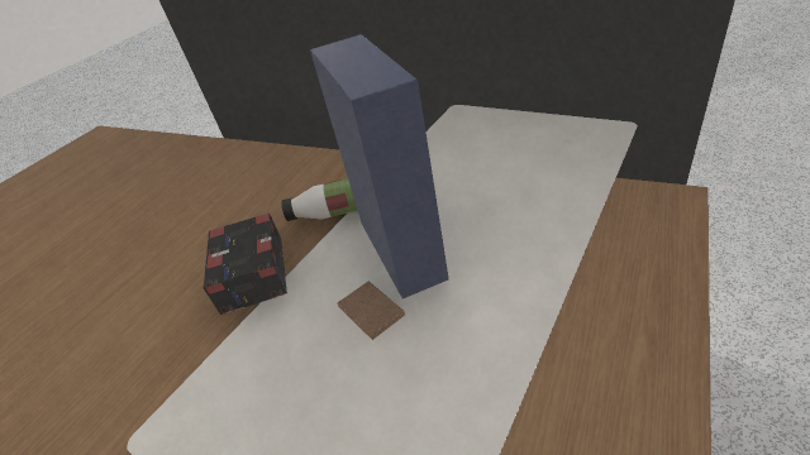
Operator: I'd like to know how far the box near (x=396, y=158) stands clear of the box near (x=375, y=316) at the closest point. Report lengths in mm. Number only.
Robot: 12
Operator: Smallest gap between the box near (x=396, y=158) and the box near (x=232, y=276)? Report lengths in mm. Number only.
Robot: 108
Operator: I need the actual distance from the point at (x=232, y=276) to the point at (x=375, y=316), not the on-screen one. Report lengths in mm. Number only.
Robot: 166
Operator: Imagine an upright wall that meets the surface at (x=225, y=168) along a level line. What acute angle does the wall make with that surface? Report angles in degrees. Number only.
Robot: 90
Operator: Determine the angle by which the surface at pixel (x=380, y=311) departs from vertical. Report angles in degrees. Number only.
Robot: 90
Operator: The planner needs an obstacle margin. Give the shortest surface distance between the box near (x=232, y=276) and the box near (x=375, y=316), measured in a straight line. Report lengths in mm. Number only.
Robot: 71
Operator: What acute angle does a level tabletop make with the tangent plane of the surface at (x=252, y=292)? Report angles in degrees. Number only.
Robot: 90
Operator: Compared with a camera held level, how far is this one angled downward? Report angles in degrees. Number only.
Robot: 39
